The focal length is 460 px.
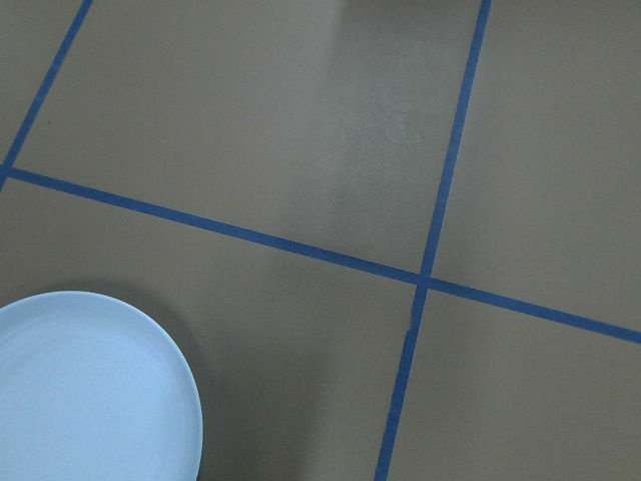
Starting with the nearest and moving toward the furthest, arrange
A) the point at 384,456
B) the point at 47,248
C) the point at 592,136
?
the point at 384,456, the point at 47,248, the point at 592,136

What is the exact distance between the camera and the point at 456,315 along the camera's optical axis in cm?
40.2

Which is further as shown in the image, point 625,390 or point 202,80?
point 202,80

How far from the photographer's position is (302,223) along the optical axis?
0.422 meters

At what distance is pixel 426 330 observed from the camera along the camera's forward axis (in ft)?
1.307

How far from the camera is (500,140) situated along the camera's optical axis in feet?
1.455

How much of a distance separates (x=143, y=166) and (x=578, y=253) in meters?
0.406

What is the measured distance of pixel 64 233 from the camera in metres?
0.418

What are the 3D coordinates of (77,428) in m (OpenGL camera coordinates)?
(-0.198, -0.154, -0.374)

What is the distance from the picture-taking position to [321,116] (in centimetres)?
44.9

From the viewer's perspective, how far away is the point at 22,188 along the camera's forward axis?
42.8 cm

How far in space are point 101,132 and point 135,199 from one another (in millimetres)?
78

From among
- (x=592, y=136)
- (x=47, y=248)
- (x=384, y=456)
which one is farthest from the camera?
(x=592, y=136)

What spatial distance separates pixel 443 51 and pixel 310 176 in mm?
190

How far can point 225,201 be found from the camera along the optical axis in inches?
16.79

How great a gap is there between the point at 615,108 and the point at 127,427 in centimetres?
53.3

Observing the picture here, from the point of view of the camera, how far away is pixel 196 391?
0.363 metres

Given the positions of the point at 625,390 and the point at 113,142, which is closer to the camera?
the point at 625,390

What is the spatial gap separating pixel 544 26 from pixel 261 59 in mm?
292

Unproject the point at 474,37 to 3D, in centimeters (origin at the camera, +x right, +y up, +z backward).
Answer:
(15.6, 20.6, -47.2)

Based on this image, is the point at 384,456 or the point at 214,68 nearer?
the point at 384,456

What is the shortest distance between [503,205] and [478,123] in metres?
0.085

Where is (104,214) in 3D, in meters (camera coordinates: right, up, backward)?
(-0.198, 0.022, -0.422)
